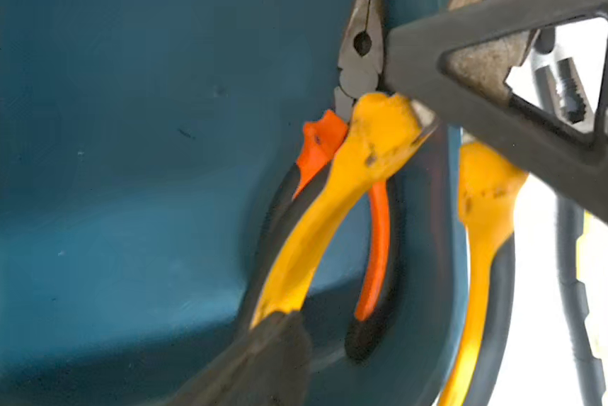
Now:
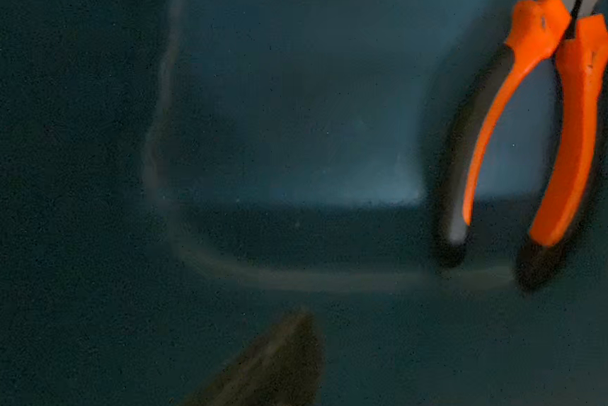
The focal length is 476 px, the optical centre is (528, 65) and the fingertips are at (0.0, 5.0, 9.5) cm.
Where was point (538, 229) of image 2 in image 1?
[359, 308]
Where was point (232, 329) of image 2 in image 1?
out of view
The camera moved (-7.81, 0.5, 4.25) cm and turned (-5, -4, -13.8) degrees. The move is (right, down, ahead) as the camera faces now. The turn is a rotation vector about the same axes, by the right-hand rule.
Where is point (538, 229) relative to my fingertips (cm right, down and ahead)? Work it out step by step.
Match in image 1: (359, 308)
Lens distortion: small
Corrected for the turn = (359, 308) rotated by (5, 4, 13.8) degrees = (356, 213)
Parallax in x = 356 - 538 = -182 px
Pixels from centre = 356 - 528 = -172 px
Depth = (focal length · move right - pixels from centre · move ahead) / parallax = (476 · (-7.81) - (-172) · 4.25) / (-182) = (-3717.56 - (-731)) / (-182) = -2986.56 / (-182) = 16.4 cm
Right of the camera ≈ 0.3 cm
Down from the camera ≈ 5.3 cm
From the fingertips = (right, down, depth) - fingertips = (0.3, 5.3, 16.4) - (0.0, 5.0, 9.5) = (0.3, 0.3, 6.9) cm
Would closing now pinch that exact spot? no
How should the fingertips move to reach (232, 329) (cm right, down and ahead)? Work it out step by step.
Match in image 1: out of view, so can't triangulate
Depth ≈ 12.3 cm
Right of the camera ≈ -7.7 cm
Down from the camera ≈ 6.4 cm
From the fingertips = (right, down, depth) - fingertips = (-7.7, 6.4, 12.3) - (0.0, 5.0, 9.5) = (-7.7, 1.4, 2.8) cm
Would closing now pinch that exact spot? no
